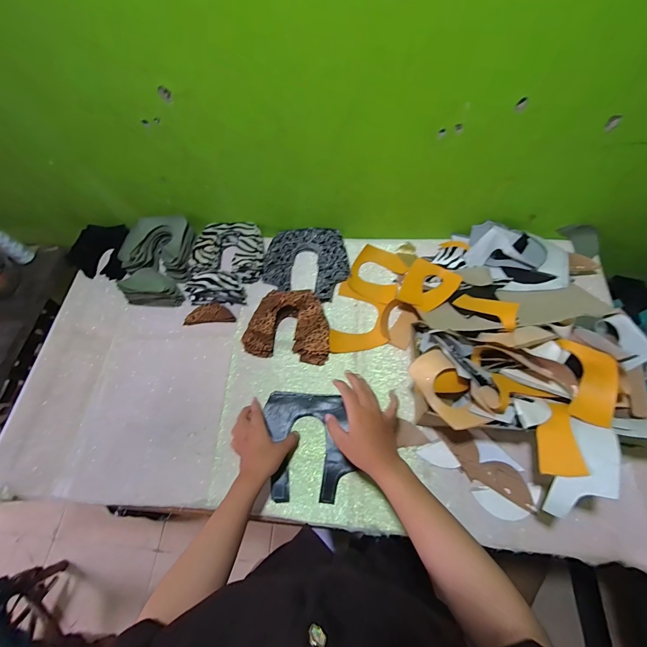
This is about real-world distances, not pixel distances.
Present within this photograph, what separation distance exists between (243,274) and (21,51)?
1.738 ft

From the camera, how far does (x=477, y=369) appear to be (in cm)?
53.1

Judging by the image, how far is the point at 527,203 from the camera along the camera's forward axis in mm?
668

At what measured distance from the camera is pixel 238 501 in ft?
1.576

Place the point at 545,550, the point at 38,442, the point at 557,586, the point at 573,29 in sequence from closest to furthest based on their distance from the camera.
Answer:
1. the point at 573,29
2. the point at 545,550
3. the point at 38,442
4. the point at 557,586

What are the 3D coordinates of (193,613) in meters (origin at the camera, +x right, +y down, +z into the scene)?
(-0.106, 0.237, 0.270)

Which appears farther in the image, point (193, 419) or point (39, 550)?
point (39, 550)

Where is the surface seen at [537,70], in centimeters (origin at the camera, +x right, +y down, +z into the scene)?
(30.1, -35.6, 46.4)

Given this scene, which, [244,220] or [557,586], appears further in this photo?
[557,586]

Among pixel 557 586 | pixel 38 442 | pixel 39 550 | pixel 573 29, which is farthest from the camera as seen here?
pixel 39 550

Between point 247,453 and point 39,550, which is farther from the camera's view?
point 39,550

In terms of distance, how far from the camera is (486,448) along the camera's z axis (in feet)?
1.886

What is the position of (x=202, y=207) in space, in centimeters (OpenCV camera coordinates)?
(-29.1, -27.9, 79.1)

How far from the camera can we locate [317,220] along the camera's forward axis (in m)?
0.791

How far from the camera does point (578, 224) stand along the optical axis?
2.357 feet

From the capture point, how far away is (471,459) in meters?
0.569

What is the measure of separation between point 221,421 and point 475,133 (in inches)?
27.11

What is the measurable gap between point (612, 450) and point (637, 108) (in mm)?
509

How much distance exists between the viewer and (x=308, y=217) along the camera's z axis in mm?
787

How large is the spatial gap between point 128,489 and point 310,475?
33.7cm

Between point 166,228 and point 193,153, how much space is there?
0.204m

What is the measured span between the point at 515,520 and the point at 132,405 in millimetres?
730

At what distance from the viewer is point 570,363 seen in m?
0.509
